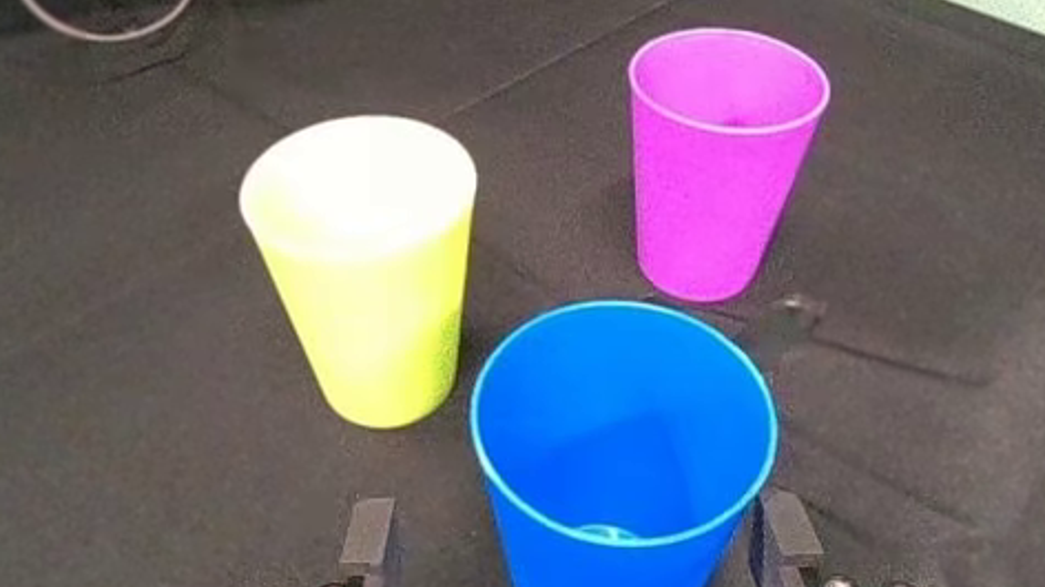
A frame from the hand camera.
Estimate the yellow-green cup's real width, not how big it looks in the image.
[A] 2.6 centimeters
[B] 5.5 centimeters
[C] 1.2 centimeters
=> B
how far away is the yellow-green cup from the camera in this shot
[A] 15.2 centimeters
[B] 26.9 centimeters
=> B
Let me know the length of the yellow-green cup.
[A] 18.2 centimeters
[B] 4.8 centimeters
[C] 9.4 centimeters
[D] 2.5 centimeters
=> C
